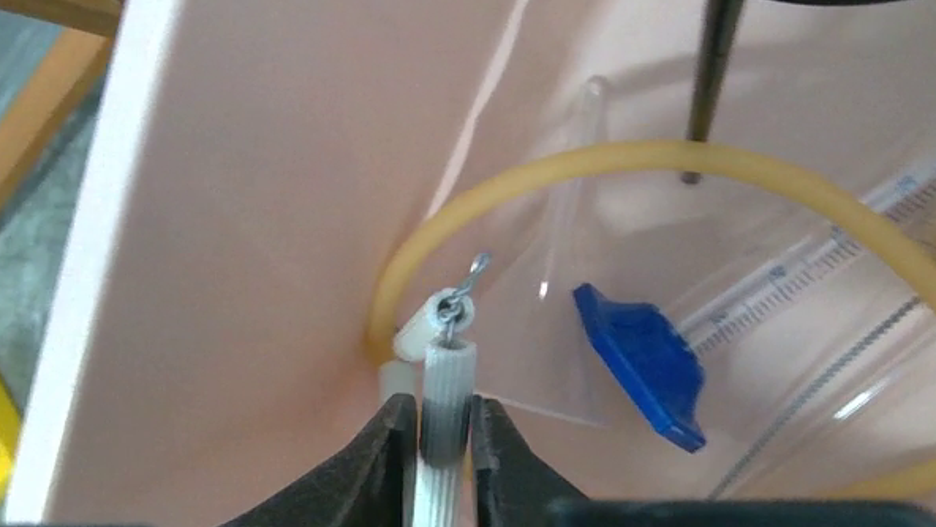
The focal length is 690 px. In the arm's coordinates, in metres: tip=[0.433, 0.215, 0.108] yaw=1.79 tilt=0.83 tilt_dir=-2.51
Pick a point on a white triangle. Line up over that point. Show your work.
White triangle: at (451, 363)
Where the gripper would land: (564, 350)
Offset right in the image ≈ 0.006 m (as if seen from straight overhead; perspective puts the point's pixel left of the landing spot)
Offset up in the image ≈ 0.013 m
Image right, in the arm's axes = (cos(yaw), sin(yaw)) = (cos(1.79), sin(1.79)) = (-0.217, 0.976)
Image up, in the arm's axes = (-sin(yaw), cos(yaw)) = (-0.976, -0.217)
Move = offset right × image right + offset up × image up = 0.006 × (-0.217, 0.976) + 0.013 × (-0.976, -0.217) = (-0.014, 0.003) m
Goal = tip + move = (0.433, 0.215) + (-0.014, 0.003) = (0.419, 0.218) m
Distance to move = √((-0.014)² + 0.003²) = 0.014 m
Already lined up (within 0.02 m)? 0.014 < 0.02, so yes
